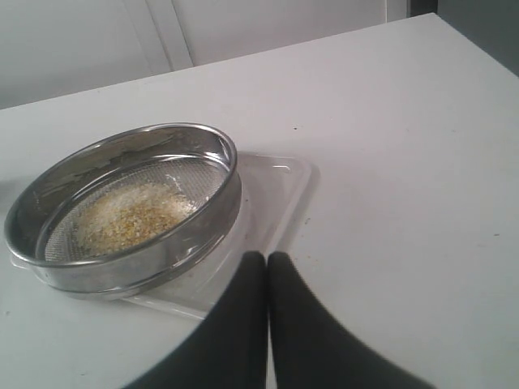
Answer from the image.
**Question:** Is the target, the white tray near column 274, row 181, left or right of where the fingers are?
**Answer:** right

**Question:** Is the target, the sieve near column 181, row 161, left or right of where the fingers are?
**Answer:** left

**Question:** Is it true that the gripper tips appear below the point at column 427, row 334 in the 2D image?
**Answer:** no

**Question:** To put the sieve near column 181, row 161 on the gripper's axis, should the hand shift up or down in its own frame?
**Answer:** down

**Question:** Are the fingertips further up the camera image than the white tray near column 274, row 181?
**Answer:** no

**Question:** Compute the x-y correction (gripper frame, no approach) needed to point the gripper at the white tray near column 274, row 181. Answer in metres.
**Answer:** right by 0.019; down by 0.077

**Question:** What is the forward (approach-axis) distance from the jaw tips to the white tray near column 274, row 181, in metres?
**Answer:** 0.288

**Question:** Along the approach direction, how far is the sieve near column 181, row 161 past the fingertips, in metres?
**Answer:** 0.334

